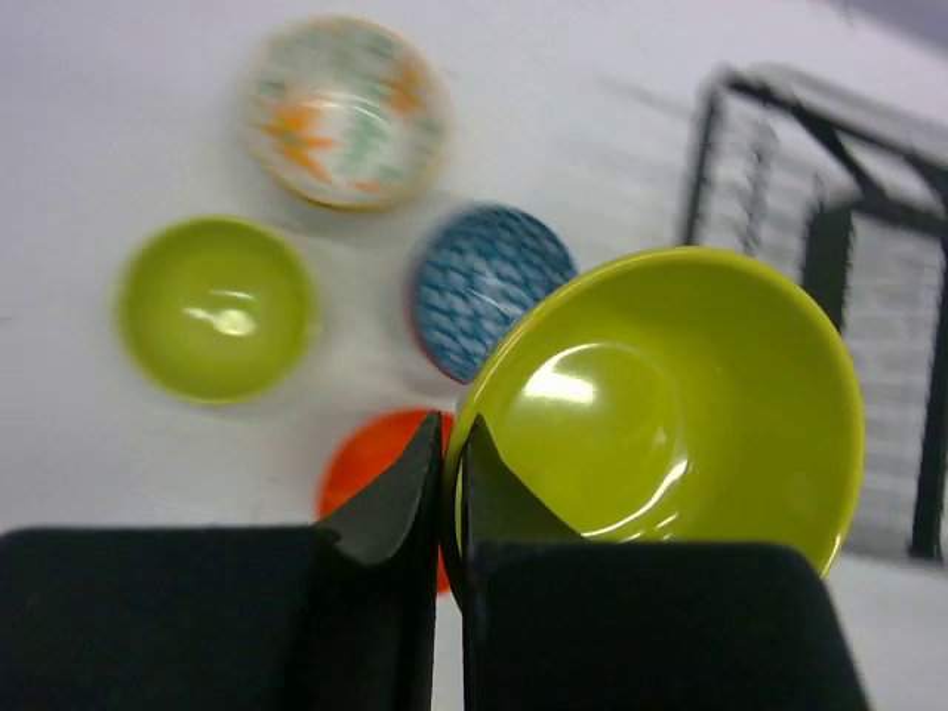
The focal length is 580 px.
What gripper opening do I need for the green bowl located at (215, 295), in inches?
4.4in

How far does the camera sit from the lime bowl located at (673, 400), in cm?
17.9cm

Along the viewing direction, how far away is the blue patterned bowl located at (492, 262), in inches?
15.0in

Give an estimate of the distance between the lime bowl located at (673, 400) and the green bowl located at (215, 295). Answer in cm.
29.7cm

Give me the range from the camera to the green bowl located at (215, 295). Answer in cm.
36.2cm

